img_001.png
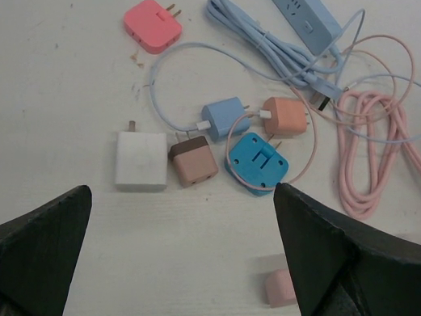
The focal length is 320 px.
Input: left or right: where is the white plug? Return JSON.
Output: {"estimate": "left"}
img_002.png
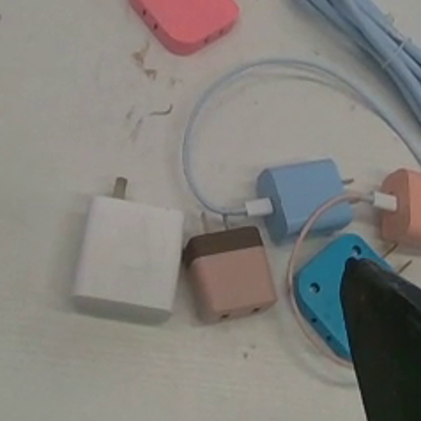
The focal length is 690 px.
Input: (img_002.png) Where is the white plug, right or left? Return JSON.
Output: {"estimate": "left"}
